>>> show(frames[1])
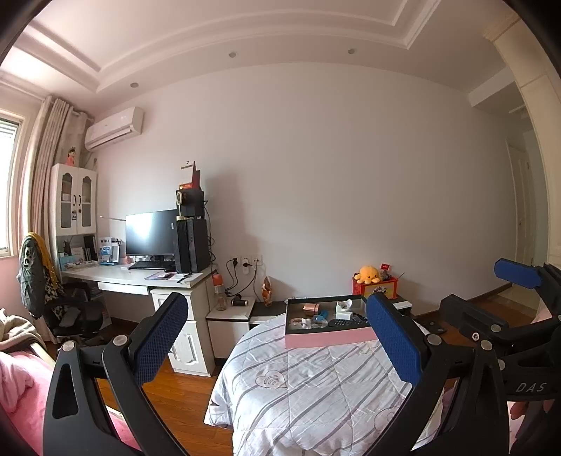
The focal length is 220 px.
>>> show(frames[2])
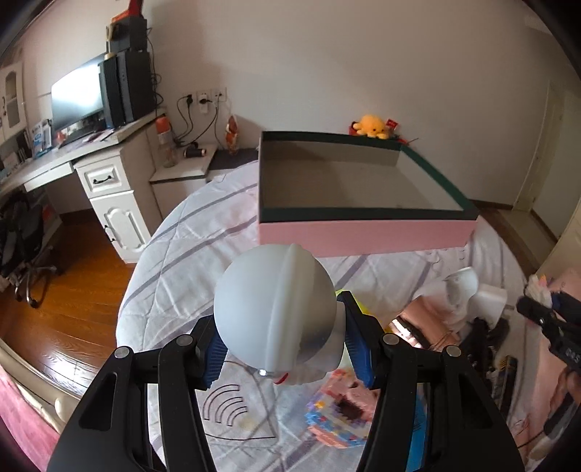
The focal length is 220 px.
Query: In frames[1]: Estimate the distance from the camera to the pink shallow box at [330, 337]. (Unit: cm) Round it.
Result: about 51cm
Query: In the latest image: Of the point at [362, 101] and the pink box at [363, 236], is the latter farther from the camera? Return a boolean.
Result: false
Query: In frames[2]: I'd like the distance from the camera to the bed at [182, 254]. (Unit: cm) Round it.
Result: about 22cm
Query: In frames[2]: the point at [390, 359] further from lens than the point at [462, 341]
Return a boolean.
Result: false
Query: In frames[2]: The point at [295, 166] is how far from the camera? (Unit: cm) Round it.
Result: about 37cm
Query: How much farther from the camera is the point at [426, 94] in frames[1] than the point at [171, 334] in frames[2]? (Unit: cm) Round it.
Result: 144cm
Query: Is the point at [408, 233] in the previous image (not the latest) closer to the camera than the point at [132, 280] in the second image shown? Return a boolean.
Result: false
